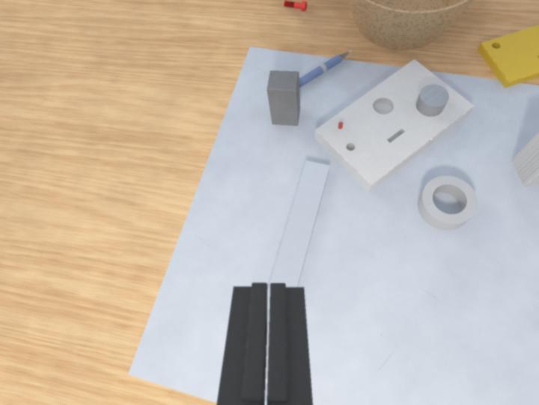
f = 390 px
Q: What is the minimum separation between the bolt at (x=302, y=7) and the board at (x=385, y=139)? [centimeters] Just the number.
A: 16.1
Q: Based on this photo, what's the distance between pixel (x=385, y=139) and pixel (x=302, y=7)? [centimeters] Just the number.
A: 23.2
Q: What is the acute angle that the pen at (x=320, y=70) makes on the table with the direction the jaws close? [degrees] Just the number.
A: 35
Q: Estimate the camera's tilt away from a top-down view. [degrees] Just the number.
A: 24
